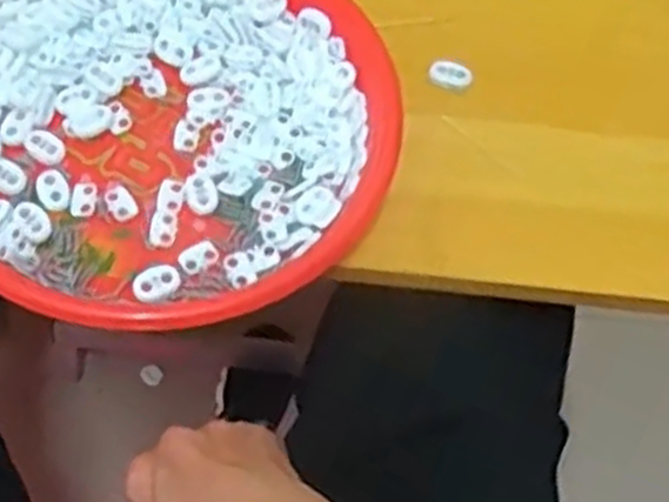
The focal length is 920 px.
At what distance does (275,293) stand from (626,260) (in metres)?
0.176

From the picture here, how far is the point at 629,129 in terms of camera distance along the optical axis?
1.639 ft

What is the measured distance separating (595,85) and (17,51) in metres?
0.300

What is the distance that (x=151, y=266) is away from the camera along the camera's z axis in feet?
1.376

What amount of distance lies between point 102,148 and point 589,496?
620mm

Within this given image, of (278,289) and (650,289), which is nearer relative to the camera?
(278,289)

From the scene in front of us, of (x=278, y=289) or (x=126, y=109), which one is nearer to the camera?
(x=278, y=289)

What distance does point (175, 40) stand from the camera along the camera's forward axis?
47.4 cm

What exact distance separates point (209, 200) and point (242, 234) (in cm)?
2.4

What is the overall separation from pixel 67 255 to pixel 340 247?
126 millimetres

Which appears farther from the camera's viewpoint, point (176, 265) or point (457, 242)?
point (457, 242)

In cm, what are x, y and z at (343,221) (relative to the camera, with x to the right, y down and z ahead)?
(0.2, -1.3, 42.4)

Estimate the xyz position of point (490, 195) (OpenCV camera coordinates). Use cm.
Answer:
(7.5, -2.7, 47.8)

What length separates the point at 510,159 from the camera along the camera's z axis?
0.489m

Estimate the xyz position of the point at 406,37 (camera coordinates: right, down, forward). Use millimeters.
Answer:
(35, -113, 501)

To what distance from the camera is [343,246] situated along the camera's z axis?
0.416 metres

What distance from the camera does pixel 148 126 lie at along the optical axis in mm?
456

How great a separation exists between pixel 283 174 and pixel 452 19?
138 millimetres

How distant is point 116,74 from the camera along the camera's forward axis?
0.460 meters

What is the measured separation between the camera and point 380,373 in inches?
18.44

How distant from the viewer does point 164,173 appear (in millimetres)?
445
